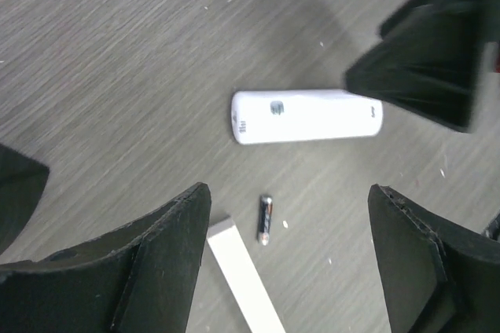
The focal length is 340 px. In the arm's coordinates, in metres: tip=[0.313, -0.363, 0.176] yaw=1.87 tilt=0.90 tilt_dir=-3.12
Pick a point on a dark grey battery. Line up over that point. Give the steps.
Dark grey battery: pixel (265, 199)
Where the gripper would land: (238, 167)
Offset right in the picture ≈ 0.023 m
Offset up in the picture ≈ -0.029 m
Picture right, in the arm's axes = (cos(yaw), sin(yaw)) = (cos(1.87), sin(1.87)) = (-0.295, 0.956)
Picture up, in the arm's axes = (-sin(yaw), cos(yaw)) = (-0.956, -0.295)
Move = offset right × picture right + offset up × picture up = 0.023 × (-0.295, 0.956) + (-0.029) × (-0.956, -0.295) = (0.021, 0.031) m
Goal = tip + move = (0.313, -0.363) + (0.021, 0.031) = (0.334, -0.332) m
Length of the move = √(0.021² + 0.031²) = 0.037 m
Lined up before moving (within 0.02 m)? 0.037 ≥ 0.02, so no
